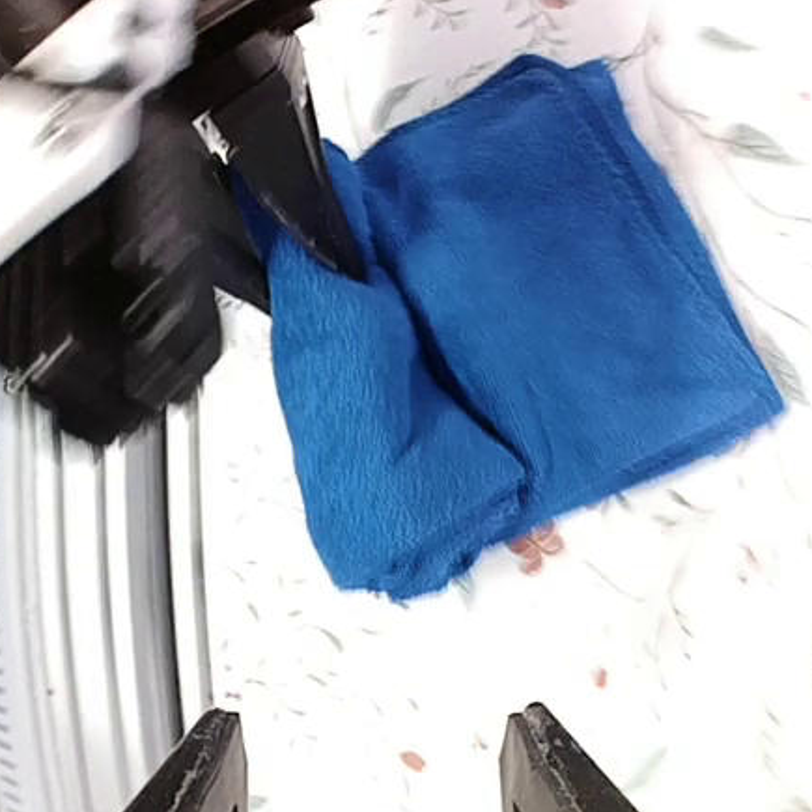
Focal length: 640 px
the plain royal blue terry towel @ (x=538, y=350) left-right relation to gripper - right
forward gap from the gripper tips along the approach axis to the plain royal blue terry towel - 0.11 meters
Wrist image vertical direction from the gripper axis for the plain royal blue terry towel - up
